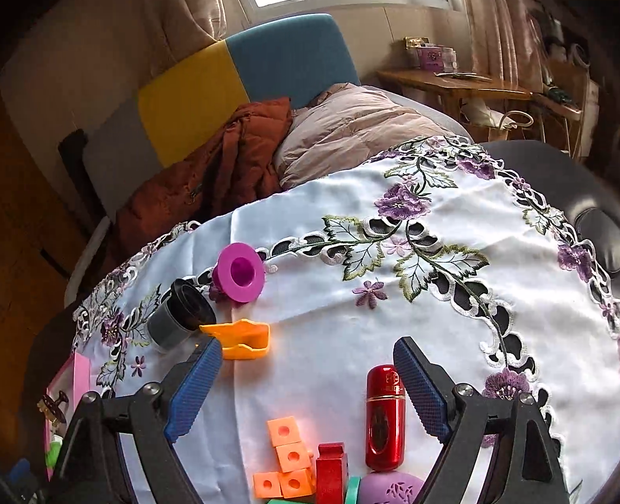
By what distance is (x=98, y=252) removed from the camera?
0.702 meters

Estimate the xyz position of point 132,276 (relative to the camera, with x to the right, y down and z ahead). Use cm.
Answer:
(-30.0, 3.5, 33.1)

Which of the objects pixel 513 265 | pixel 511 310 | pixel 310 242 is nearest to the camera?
pixel 511 310

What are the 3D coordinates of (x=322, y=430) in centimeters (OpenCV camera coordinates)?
(0.9, 12.5, 13.8)

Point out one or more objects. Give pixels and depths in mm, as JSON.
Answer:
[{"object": "red capsule", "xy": [385, 418], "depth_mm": 117}, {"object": "grey cylinder", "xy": [179, 319], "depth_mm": 193}, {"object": "red block", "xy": [331, 473], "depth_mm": 94}, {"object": "magenta spool", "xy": [240, 277], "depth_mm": 231}]

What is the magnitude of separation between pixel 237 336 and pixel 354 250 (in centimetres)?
13.4

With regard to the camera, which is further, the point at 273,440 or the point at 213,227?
the point at 213,227

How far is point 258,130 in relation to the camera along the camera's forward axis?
1.685 ft

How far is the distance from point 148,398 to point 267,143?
21.51 inches

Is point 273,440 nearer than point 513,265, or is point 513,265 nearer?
point 273,440

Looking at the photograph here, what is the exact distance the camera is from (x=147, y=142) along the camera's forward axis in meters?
0.668

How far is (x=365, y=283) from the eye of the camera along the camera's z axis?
0.693 ft

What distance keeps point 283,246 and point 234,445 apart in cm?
20.6

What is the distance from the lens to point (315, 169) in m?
0.436

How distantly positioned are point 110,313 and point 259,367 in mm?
300

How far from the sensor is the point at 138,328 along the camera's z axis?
24.6cm

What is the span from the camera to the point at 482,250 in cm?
19.4

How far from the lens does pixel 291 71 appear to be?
63.2cm
